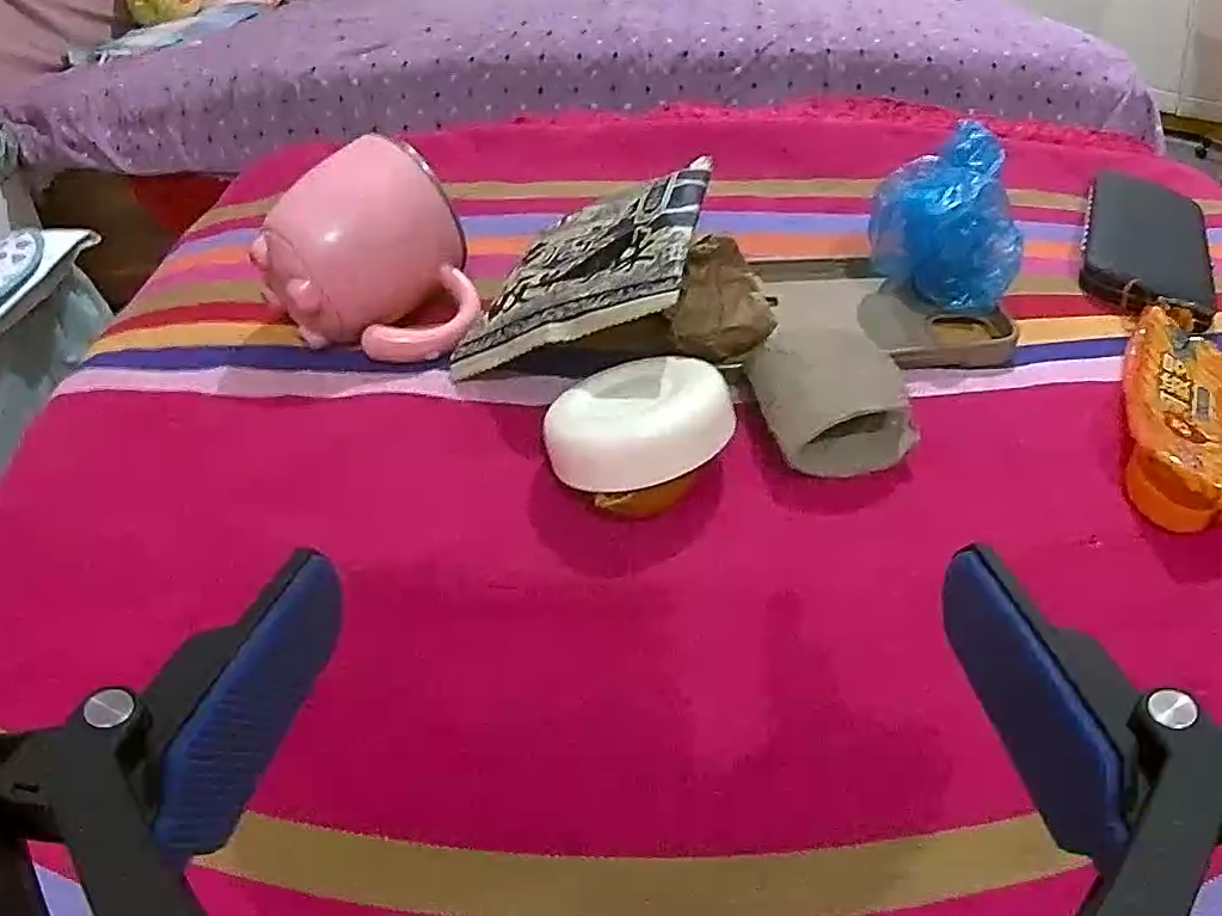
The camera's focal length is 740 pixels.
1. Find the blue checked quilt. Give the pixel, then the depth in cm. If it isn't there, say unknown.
unknown
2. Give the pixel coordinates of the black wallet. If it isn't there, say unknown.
(1146, 253)
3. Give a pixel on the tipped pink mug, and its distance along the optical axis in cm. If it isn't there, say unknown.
(369, 257), 27 centimeters
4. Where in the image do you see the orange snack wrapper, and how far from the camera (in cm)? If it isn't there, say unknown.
(1180, 418), 23 centimeters
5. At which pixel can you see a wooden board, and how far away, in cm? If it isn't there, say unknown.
unknown
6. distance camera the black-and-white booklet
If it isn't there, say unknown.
Roughly 26 centimeters
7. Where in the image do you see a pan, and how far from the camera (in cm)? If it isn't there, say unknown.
unknown
